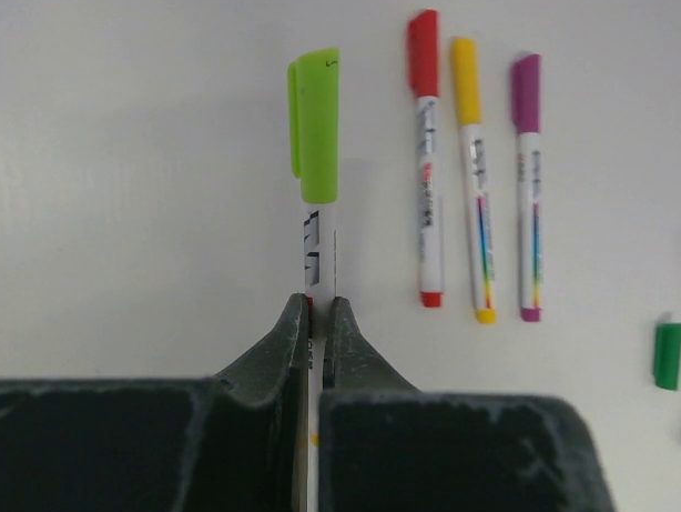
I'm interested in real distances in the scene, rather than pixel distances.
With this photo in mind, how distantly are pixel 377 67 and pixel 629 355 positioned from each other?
0.22 metres

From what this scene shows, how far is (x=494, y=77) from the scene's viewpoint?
226 mm

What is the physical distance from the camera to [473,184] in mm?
213

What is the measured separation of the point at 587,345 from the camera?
0.812 feet

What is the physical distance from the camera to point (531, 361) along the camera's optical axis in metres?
0.23

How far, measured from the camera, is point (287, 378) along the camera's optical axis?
3.16 inches

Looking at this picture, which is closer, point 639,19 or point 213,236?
point 213,236

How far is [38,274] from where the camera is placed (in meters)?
0.16

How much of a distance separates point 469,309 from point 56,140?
0.19 m

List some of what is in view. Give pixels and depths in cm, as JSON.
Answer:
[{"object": "lime-green cap", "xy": [317, 124], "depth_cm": 12.3}]

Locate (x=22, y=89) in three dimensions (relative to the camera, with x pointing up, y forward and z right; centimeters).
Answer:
(6.0, 15.5, -11.4)

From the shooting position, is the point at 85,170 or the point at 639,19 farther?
the point at 639,19

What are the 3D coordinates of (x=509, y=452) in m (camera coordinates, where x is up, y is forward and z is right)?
(-0.014, 0.031, 0.012)

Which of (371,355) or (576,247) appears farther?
(576,247)

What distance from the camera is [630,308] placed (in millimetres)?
260

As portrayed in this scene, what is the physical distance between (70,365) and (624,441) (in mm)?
297

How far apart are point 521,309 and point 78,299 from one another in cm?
20.6

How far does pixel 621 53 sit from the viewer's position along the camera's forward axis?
25.8 centimetres
